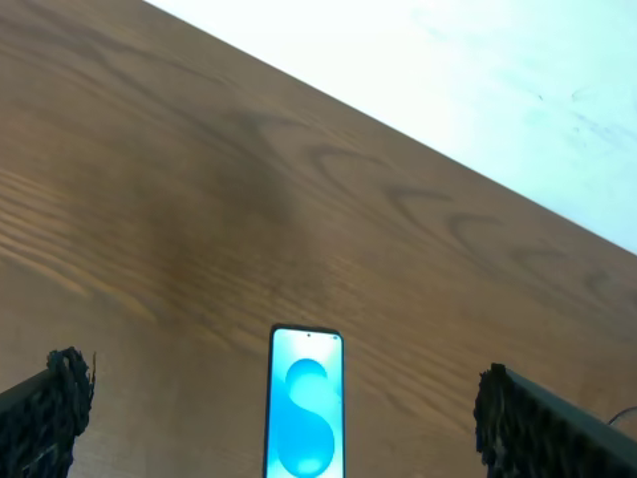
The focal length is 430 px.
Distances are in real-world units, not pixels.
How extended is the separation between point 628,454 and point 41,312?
1.280 ft

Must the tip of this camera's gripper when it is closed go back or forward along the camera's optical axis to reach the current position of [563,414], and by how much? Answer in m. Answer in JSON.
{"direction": "back", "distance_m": 0.018}

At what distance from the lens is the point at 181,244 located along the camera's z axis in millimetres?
412

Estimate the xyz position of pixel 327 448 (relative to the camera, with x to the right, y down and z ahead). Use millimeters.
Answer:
(7, 189, 391)

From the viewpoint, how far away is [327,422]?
400mm

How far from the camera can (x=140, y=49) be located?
0.47m

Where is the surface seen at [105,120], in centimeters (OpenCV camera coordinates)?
(-22.0, -12.3, 42.6)

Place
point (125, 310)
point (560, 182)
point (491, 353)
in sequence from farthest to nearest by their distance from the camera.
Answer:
point (560, 182)
point (491, 353)
point (125, 310)

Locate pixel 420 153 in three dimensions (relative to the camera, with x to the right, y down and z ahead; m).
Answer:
(0.136, -0.117, 0.599)

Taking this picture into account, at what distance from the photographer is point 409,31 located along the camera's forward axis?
0.47m

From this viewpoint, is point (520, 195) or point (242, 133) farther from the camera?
point (520, 195)

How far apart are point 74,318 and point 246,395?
163 mm

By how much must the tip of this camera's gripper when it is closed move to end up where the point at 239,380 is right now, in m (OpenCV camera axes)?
(-0.064, 0.095, 0.294)

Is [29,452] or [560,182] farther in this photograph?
[560,182]

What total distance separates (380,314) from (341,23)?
0.32 metres

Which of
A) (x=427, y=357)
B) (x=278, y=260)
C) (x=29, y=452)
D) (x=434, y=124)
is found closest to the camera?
(x=29, y=452)

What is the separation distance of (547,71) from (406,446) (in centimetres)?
42.0

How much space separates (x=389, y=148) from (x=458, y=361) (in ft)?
0.91

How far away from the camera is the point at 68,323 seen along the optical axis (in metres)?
0.34

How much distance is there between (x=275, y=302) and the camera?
43.1 cm

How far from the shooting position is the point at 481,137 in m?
0.58

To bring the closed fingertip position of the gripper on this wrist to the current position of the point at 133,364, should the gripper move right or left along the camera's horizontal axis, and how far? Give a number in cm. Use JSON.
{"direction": "left", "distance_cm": 15.0}

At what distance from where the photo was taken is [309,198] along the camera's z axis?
496mm

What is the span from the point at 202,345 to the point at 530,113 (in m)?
0.46

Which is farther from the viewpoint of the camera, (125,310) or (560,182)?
(560,182)

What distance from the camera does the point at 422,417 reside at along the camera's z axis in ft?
1.48

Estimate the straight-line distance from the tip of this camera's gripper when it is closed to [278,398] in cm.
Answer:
31.7
